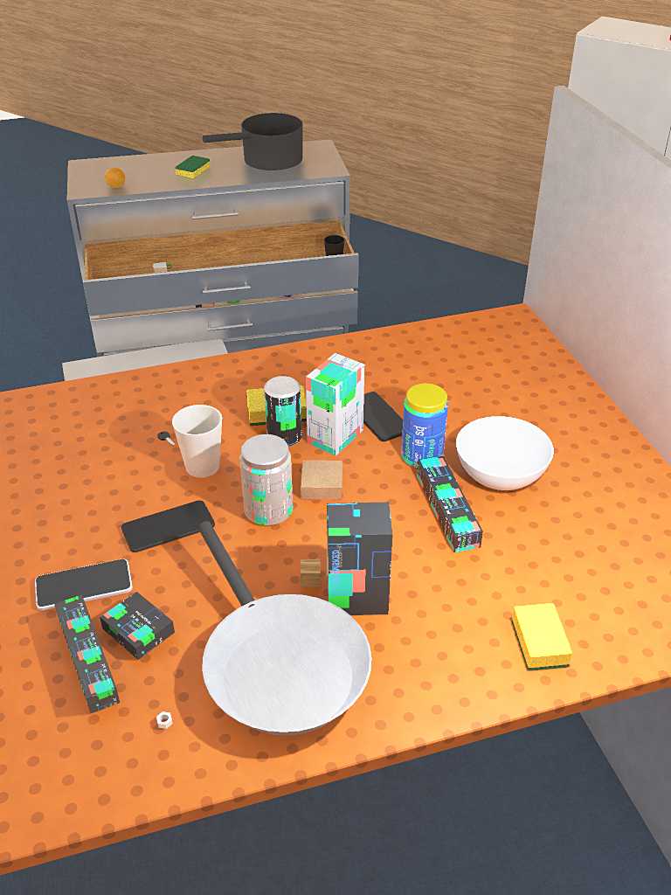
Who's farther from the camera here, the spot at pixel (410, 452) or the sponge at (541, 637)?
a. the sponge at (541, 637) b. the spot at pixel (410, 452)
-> b
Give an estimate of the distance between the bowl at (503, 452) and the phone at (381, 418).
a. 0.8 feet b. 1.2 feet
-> a
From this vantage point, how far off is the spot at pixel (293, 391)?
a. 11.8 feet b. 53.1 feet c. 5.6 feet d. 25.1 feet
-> c
